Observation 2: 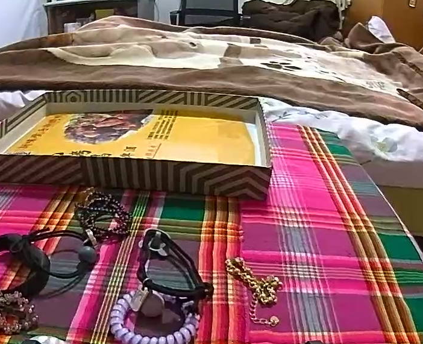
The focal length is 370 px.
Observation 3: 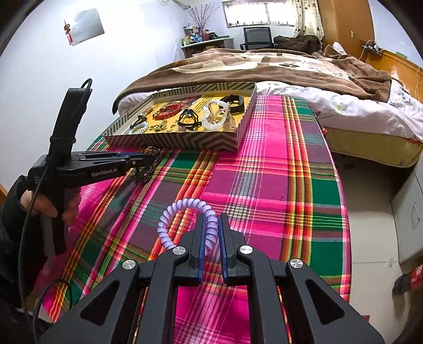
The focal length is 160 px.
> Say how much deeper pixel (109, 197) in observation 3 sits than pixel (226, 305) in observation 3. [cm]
11.9
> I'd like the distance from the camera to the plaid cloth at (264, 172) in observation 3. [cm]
19.7
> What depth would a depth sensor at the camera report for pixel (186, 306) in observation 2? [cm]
21.4
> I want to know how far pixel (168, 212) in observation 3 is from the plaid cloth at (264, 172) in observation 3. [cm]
12.8
